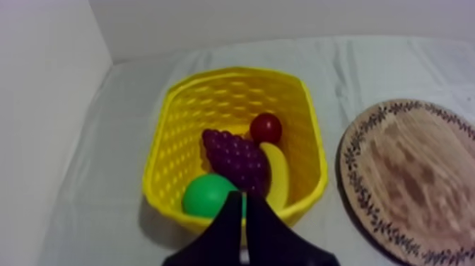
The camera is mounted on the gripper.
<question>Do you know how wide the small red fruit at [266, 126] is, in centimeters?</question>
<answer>4.5 centimeters</answer>
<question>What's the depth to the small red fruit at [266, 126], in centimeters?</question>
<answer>39.2 centimeters</answer>
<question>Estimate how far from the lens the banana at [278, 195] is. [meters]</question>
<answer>0.322 meters</answer>
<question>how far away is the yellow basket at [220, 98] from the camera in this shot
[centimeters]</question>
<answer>40.7 centimeters</answer>
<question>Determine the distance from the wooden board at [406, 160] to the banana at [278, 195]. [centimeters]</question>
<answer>20.8 centimeters</answer>
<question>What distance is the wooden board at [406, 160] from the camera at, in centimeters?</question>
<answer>35.0 centimeters</answer>
